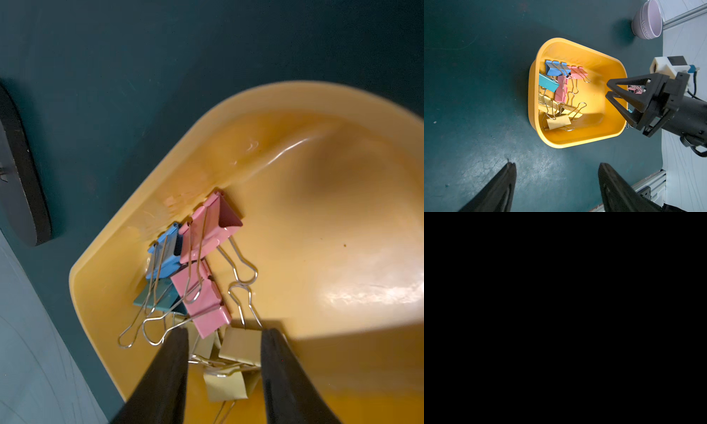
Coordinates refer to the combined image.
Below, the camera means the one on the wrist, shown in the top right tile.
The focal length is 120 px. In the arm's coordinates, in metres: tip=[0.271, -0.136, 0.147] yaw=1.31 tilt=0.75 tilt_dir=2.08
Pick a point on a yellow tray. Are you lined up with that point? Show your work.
Yellow tray: at (573, 142)
Where the gripper would land if lowered vertically: (515, 135)
Offset right in the picture ≈ 0.074 m
Offset up in the picture ≈ -0.007 m
Picture right, in the arm's axes = (cos(yaw), sin(yaw)) = (cos(1.31), sin(1.31)) = (0.258, 0.966)
Picture up, in the arm's axes = (-sin(yaw), cos(yaw)) = (-0.966, 0.258)
Move = offset right * picture right + offset up * picture up = 0.074 * (0.258, 0.966) + (-0.007) * (-0.966, 0.258) = (0.026, 0.070) m
Goal = tip + move = (0.271, -0.136) + (0.026, 0.070) = (0.297, -0.066) m
Distance to move = sqrt(0.026^2 + 0.070^2) = 0.075 m
Lined up (within 0.02 m)? 0.075 >= 0.02, so no
